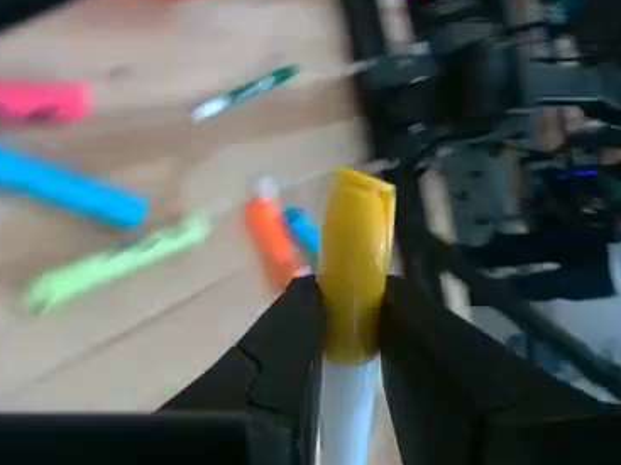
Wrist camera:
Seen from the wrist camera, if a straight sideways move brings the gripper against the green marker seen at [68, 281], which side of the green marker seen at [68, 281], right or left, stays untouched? left
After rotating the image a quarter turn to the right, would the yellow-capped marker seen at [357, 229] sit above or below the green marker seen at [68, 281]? below
